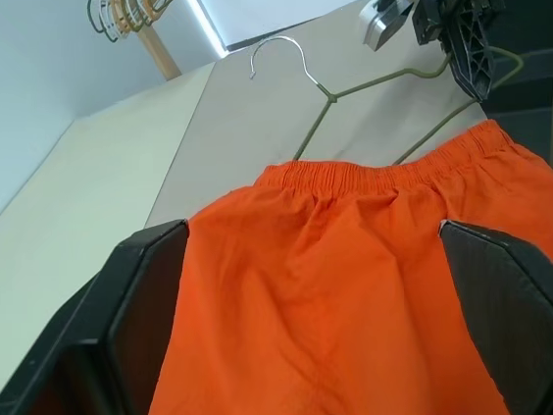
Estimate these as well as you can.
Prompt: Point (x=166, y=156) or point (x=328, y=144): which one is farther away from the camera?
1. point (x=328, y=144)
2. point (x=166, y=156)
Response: 2.

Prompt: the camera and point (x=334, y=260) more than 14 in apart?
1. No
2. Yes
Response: 1.

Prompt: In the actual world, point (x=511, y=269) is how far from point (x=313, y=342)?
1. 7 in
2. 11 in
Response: 1.

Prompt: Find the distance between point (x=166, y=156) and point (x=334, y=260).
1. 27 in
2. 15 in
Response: 2.

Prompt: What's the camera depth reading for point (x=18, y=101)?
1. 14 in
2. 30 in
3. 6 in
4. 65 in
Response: 2.

